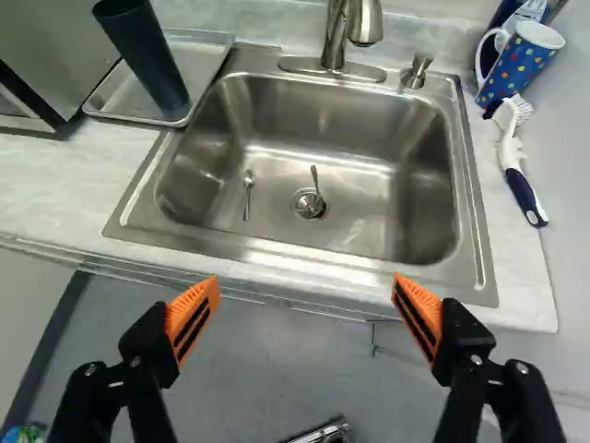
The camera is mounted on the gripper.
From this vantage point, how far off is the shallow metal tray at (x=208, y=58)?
54.2 centimeters
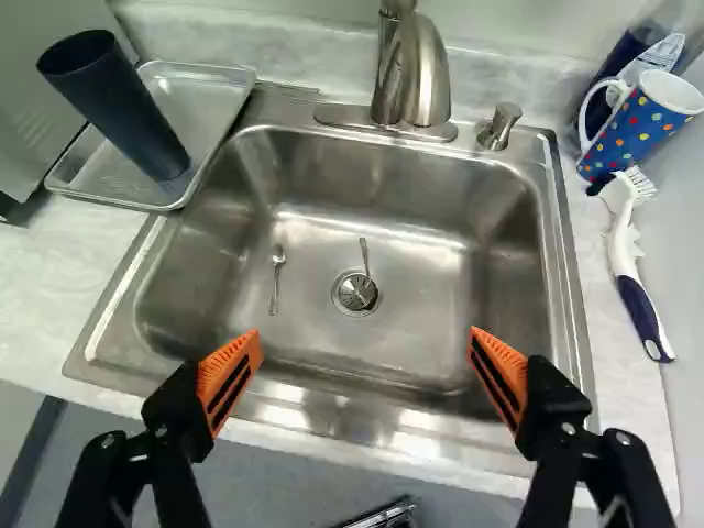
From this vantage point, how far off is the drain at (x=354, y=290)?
58.5 centimeters
